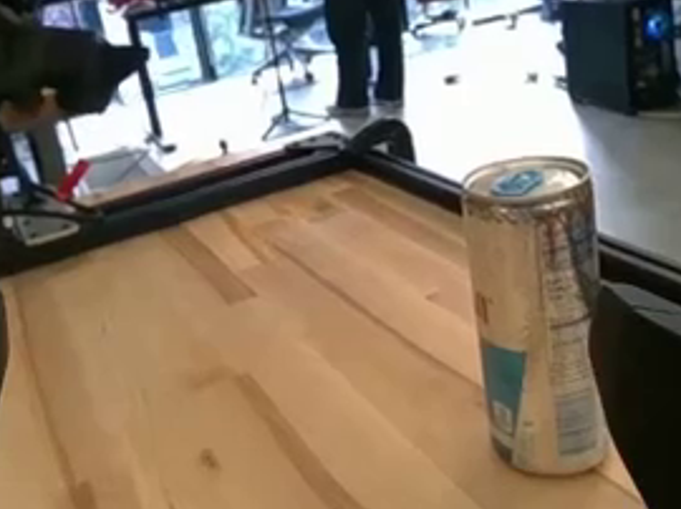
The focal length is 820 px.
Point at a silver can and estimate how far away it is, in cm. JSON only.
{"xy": [528, 195], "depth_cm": 32.4}
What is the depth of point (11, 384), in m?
0.548
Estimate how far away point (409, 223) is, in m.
0.680
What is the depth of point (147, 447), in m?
0.451
